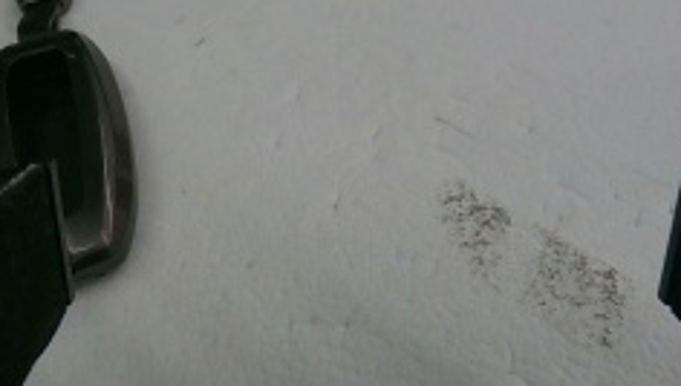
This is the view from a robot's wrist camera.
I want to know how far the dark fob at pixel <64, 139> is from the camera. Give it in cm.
About 16.4 cm.
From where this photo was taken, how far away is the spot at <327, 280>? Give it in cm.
Its depth is about 15.6 cm.
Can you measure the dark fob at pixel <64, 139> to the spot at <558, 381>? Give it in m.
Close to 0.135 m.
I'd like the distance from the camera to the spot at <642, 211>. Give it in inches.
Maybe 6.6 in.
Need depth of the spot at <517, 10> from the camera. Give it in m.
About 0.214 m from the camera.
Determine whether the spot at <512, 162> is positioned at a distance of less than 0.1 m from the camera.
no
